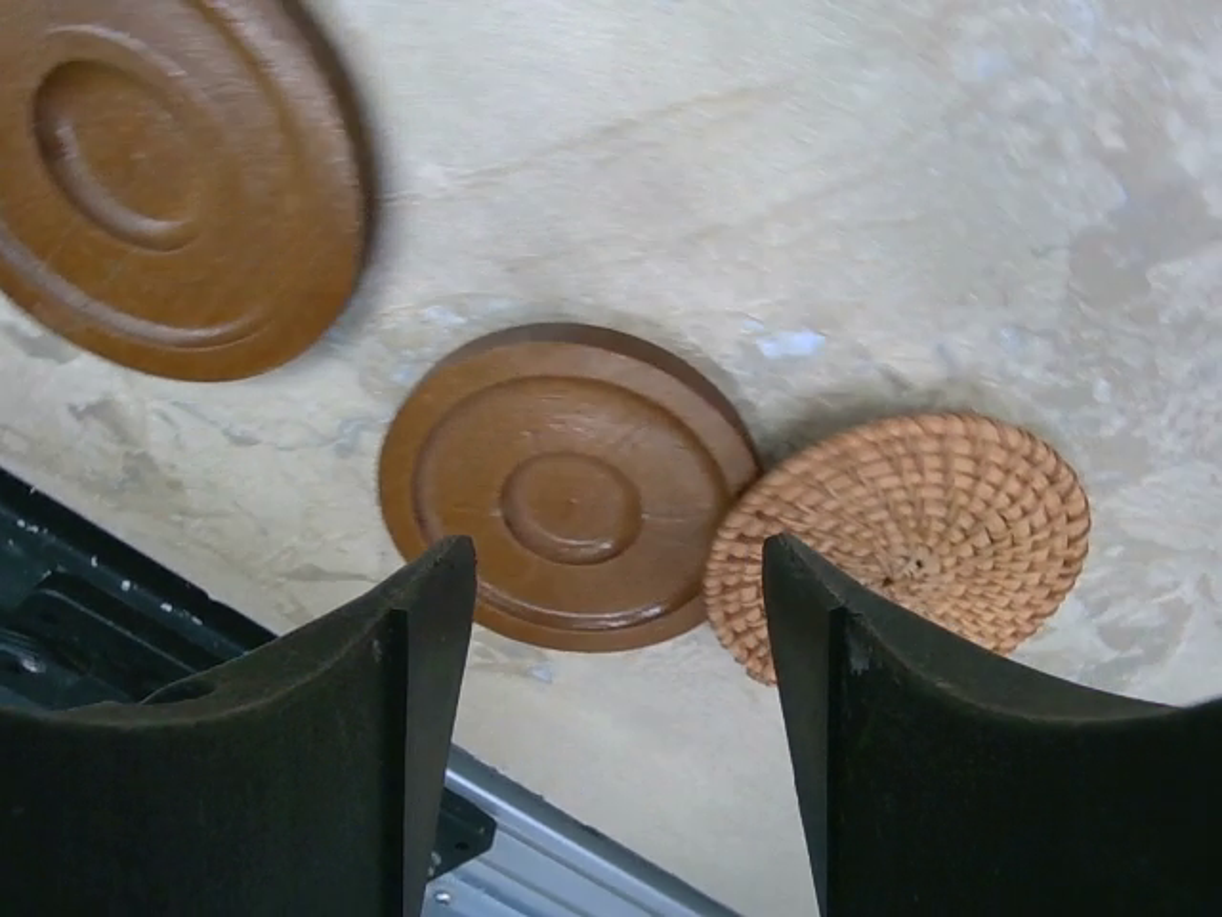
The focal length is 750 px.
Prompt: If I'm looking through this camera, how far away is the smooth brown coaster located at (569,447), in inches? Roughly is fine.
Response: The depth is 8 inches.

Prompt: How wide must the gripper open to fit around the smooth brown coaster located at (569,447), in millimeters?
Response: I'd say 92 millimeters.

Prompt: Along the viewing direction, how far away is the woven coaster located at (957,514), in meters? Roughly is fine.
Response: The camera is 0.20 meters from the woven coaster located at (957,514).

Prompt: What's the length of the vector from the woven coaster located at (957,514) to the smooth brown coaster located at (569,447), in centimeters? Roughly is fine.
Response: Looks like 10 centimeters.

